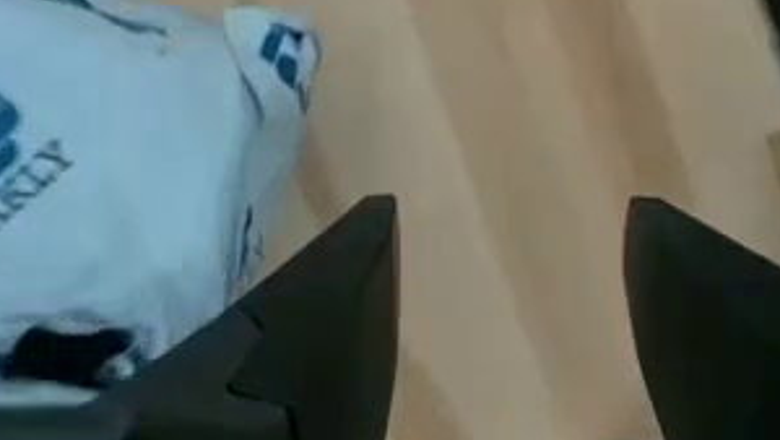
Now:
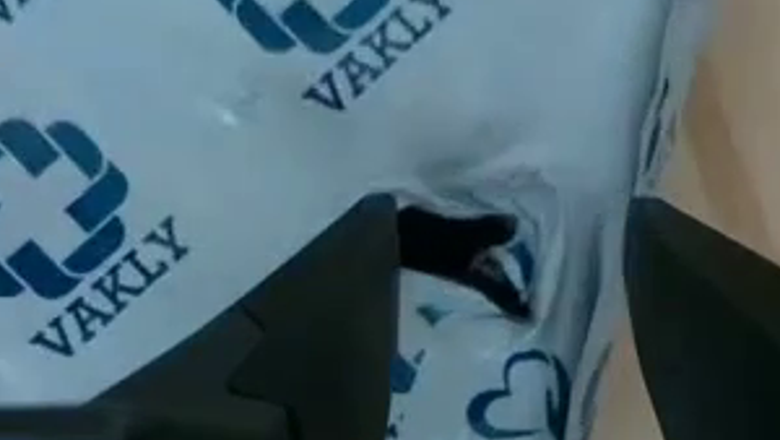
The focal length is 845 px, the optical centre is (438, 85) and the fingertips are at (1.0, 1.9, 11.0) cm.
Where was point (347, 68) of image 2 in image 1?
out of view
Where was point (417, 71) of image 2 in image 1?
[41, 214]
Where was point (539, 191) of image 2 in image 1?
[149, 306]
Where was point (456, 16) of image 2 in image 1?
[77, 169]
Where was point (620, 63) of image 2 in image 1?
[213, 198]
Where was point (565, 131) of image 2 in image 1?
[169, 256]
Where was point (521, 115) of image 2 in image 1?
[132, 245]
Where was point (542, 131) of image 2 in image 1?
[150, 257]
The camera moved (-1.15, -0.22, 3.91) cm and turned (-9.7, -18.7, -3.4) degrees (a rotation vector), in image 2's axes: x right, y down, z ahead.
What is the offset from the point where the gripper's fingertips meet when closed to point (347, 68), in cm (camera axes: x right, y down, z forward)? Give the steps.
Match in image 1: out of view, so can't triangulate
Depth ≈ 12.3 cm
Right of the camera = (x − centre x) × depth / focal length = (347 − 438) × 12.3 / 845 = -1.3 cm
Down from the camera = (y − centre y) × depth / focal length = (68 − 85) × 12.3 / 845 = -0.2 cm
From the fingertips = (right, down, depth) − fingertips = (-1.3, -0.2, 12.3) − (1.0, 1.9, 11.0) = (-2.3, -2.1, 1.3) cm
Is that point where the fingertips would close? no
